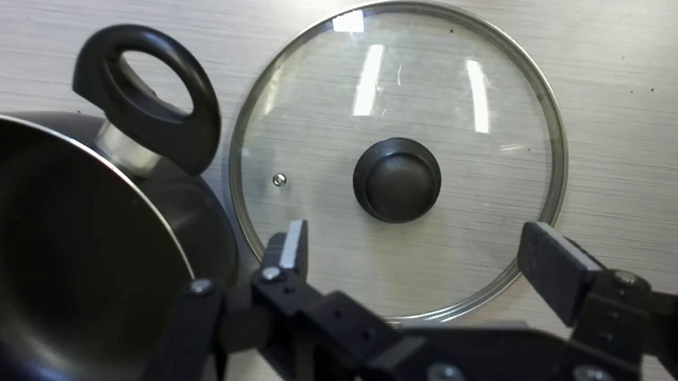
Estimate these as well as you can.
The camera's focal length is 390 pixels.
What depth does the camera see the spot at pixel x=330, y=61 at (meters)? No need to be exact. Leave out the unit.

0.29

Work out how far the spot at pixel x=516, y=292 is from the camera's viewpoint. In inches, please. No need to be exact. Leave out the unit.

12

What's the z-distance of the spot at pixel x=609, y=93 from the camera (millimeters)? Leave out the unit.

276

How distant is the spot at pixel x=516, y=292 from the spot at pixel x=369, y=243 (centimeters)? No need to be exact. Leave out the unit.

12

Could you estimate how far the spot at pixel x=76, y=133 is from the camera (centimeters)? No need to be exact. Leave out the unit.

21

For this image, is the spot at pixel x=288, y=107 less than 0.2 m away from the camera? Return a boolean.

false

